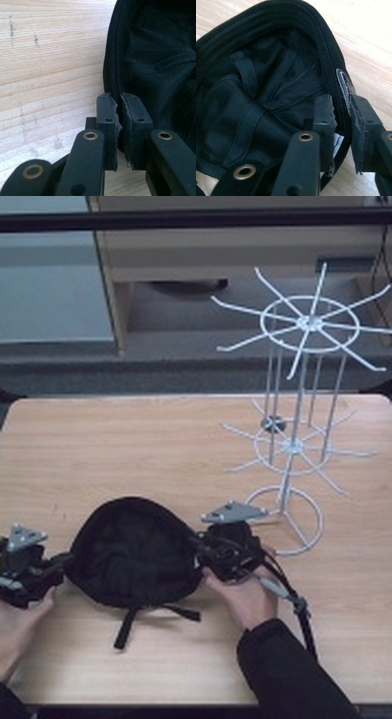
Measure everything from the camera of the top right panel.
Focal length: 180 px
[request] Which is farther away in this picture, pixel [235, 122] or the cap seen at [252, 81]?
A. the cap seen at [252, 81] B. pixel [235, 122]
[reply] A
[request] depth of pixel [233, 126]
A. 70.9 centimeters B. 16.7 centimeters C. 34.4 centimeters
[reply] B
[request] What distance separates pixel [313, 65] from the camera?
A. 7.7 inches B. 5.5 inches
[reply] A
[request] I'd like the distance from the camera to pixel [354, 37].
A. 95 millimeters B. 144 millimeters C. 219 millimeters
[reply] C
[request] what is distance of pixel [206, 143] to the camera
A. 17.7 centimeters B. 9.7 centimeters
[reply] A
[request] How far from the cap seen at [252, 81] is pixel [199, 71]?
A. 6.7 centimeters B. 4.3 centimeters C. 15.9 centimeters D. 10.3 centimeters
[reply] A
